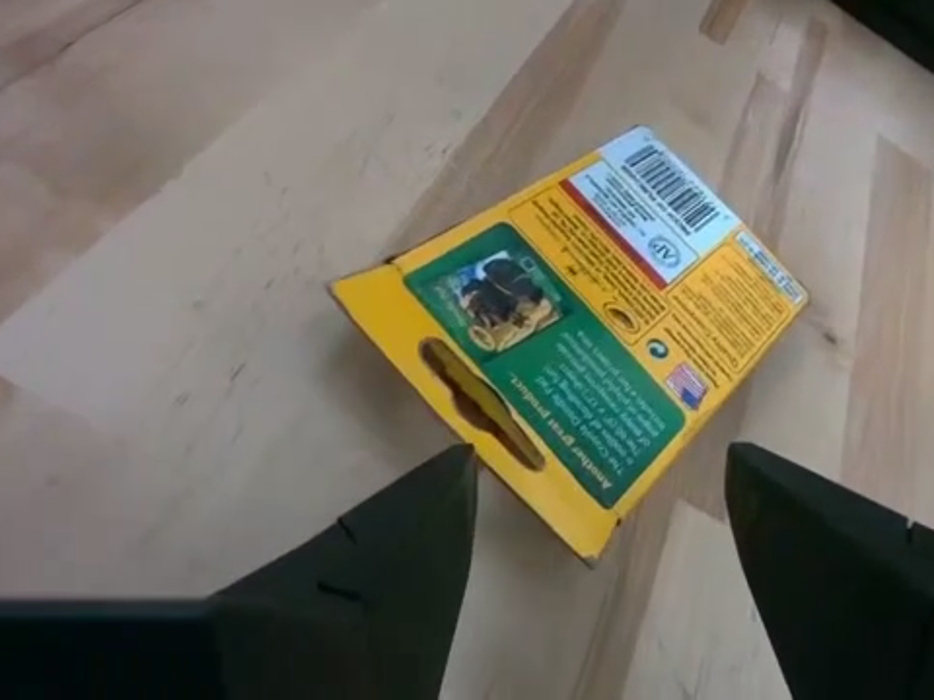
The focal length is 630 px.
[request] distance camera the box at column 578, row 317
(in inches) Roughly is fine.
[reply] 5 in
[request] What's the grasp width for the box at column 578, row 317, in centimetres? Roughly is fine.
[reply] 6 cm
